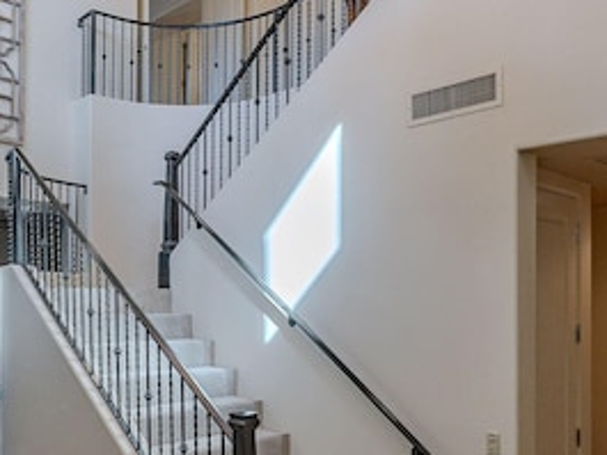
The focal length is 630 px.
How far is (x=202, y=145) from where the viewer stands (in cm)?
588

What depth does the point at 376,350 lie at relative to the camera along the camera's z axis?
3680 millimetres

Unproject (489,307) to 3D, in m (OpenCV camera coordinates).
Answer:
(0.92, 0.42, 3.26)

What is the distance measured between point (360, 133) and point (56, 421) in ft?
8.40

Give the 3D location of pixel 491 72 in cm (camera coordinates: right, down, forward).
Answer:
(93, -76, 341)

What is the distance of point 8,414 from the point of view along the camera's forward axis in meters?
4.20

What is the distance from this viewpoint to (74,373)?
11.8 ft

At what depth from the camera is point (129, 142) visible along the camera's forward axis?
636 centimetres

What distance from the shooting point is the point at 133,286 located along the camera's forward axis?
612cm

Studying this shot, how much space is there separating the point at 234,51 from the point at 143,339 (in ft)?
15.6

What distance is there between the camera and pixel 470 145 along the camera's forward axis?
3444 millimetres

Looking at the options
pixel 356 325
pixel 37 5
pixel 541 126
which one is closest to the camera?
pixel 541 126

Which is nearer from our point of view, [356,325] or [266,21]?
[356,325]

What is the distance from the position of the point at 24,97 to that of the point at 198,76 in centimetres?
262

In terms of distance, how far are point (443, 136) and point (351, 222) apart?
742 millimetres

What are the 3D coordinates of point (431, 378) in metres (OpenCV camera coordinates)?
(0.69, 0.83, 3.42)

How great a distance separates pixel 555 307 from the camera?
3935 millimetres

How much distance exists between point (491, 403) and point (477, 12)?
2.01 metres

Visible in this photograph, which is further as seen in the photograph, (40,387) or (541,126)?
(40,387)

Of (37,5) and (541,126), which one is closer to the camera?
(541,126)

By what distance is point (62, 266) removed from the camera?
467 centimetres

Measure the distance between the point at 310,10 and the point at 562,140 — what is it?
14.0 ft

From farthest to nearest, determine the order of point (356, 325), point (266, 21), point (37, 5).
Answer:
point (266, 21) → point (37, 5) → point (356, 325)
